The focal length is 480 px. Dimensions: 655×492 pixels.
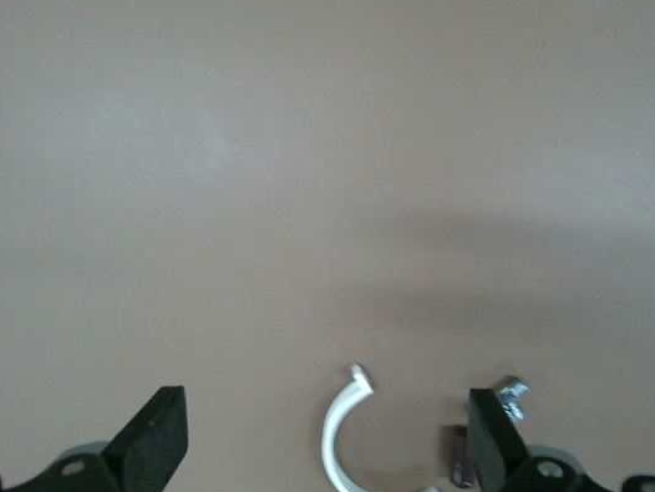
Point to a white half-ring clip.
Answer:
(329, 436)

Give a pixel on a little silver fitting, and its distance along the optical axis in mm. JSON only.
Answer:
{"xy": [513, 392], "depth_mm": 523}

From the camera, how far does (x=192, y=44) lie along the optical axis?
1.653 ft

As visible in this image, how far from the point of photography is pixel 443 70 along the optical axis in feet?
1.64

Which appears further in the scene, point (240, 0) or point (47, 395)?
point (47, 395)

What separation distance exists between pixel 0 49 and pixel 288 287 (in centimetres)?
38.6

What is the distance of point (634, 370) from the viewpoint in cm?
53.4

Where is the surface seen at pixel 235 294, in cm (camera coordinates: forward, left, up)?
(53.7, 9.9, -5.3)

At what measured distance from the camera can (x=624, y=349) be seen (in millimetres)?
531

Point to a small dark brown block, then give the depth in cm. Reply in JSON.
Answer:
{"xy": [461, 465], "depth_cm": 53.2}

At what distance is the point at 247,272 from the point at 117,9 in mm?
303

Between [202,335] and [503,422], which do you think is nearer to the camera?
[503,422]

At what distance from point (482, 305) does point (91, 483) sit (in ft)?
1.57

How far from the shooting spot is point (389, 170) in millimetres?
514

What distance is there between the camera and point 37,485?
111 millimetres

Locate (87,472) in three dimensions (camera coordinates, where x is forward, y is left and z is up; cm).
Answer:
(11.3, 5.4, -5.1)

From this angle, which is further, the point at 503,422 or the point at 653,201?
the point at 653,201

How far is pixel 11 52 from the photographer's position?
1.678 ft

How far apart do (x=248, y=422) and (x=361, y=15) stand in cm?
46.1

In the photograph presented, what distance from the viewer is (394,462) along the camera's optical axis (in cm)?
55.7
